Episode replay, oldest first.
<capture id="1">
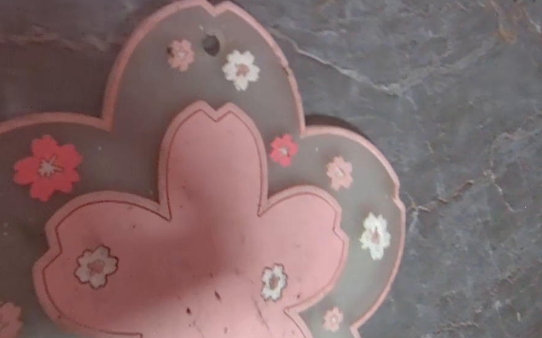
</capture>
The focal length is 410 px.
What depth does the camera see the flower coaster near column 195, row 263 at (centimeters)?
Approximately 11.7 centimeters
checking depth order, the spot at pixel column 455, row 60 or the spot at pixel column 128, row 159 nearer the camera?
The spot at pixel column 128, row 159
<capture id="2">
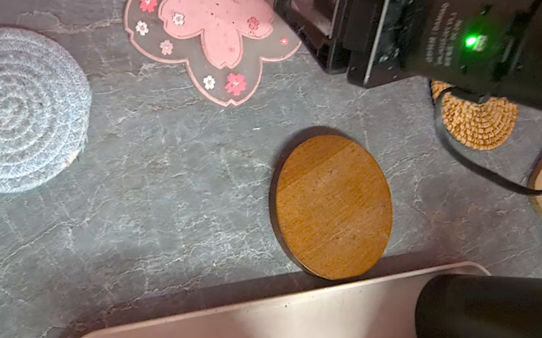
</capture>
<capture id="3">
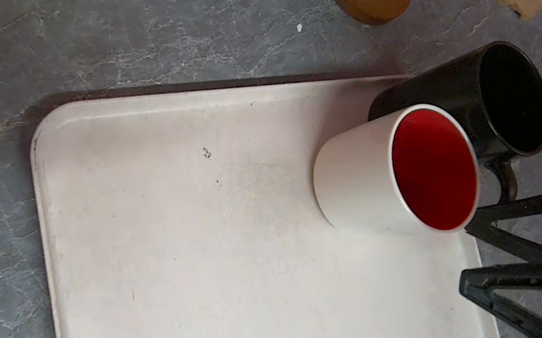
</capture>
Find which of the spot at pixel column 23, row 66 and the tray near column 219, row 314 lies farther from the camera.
The tray near column 219, row 314
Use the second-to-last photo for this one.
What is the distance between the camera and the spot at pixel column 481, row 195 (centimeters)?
Approximately 45.4 centimeters
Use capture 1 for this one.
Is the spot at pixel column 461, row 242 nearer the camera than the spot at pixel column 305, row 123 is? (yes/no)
No
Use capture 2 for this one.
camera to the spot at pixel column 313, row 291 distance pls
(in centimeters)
Approximately 32.6 centimeters
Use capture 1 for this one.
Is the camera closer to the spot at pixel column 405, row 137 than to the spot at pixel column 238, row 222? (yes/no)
No
